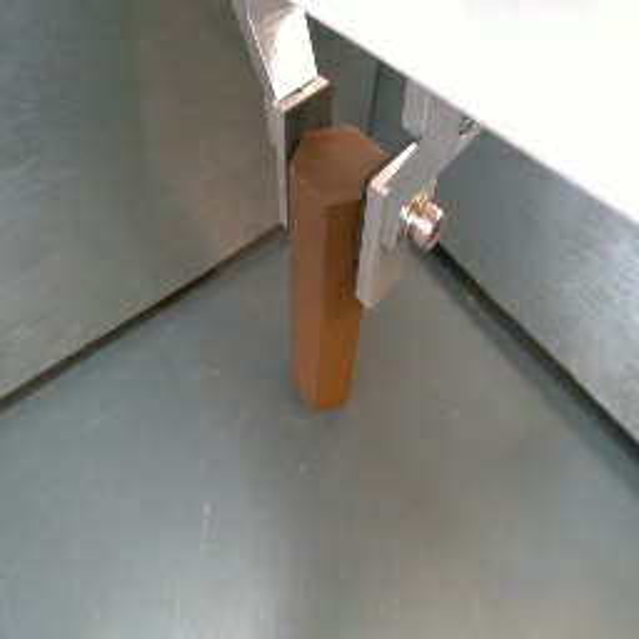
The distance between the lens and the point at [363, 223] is five inches.
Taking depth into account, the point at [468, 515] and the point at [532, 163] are six inches apart.
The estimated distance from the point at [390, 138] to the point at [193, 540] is nine inches.
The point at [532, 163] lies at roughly nine inches from the camera.
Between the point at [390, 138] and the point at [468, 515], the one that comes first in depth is the point at [468, 515].
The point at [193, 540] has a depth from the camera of seven inches.
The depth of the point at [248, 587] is six inches.
